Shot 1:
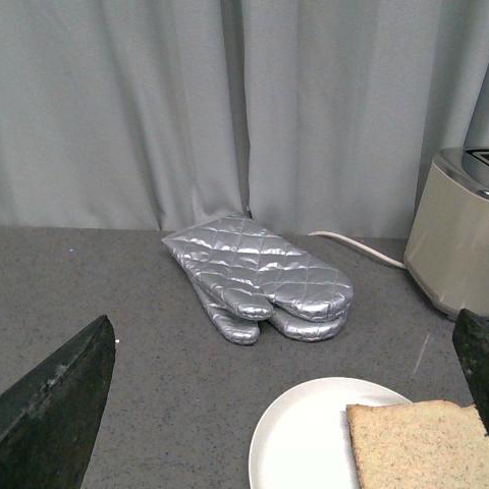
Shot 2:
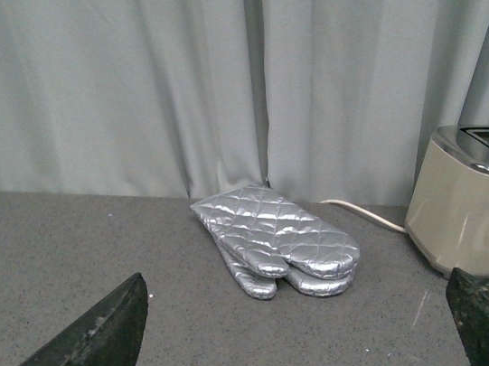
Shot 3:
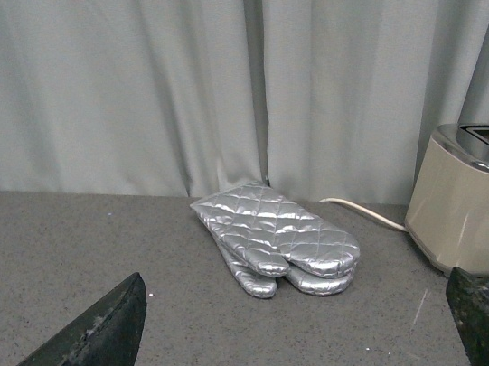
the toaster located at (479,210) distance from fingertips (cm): 44.0
